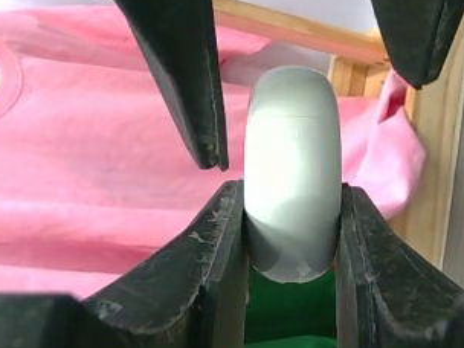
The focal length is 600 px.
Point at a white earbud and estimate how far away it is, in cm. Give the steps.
Pixel: (290, 174)
Endpoints: (292, 67), (292, 281)
Apparent size = 281 - 67 = 214 px
True size ~ 4.5 cm
Depth = focal length * true size / apparent size = 600 * 4.5 / 214 = 12.6 cm
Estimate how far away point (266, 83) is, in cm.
12.8
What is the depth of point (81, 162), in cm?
49.6
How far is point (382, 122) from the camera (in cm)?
52.9
